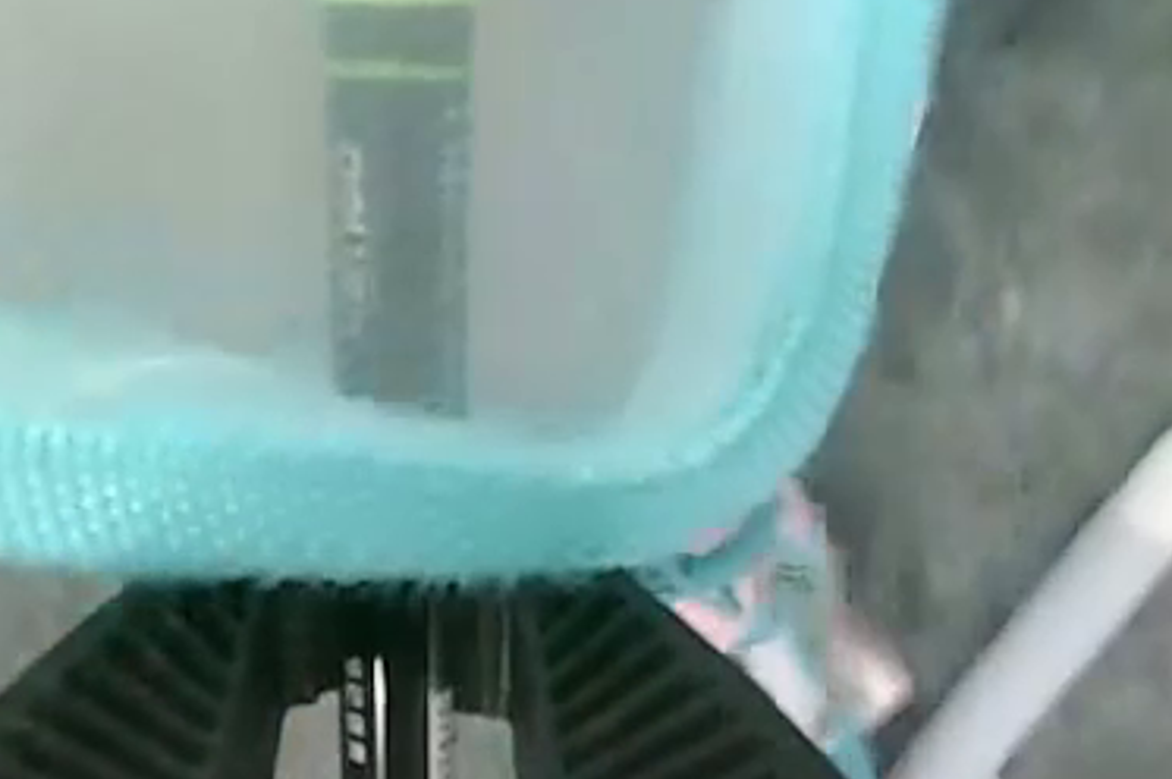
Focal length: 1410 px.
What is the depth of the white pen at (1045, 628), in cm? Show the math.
True size: about 1.5 cm
Opposite edges: (1019, 608), (1092, 664)
Apparent size = sqrt((1092 - 1019)^2 + (664 - 608)^2) = 92 px
Distance = focal length * true size / apparent size = 1410 * 1.5 / 92 = 23.0 cm
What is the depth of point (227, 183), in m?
0.170
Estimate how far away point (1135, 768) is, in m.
0.224
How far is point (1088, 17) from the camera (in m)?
0.177
